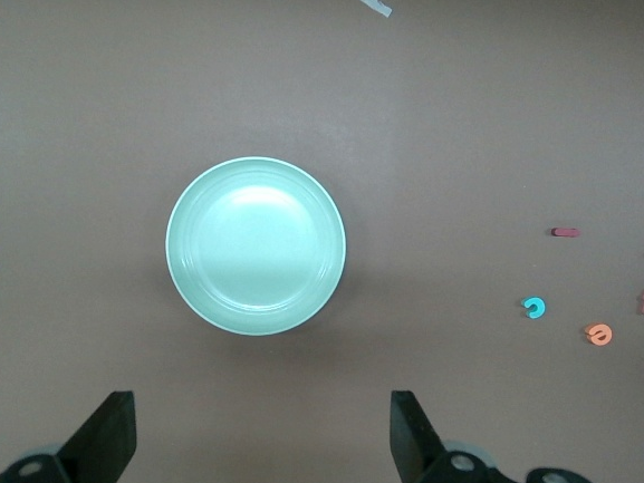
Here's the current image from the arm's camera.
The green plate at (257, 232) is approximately 197 millimeters in width.
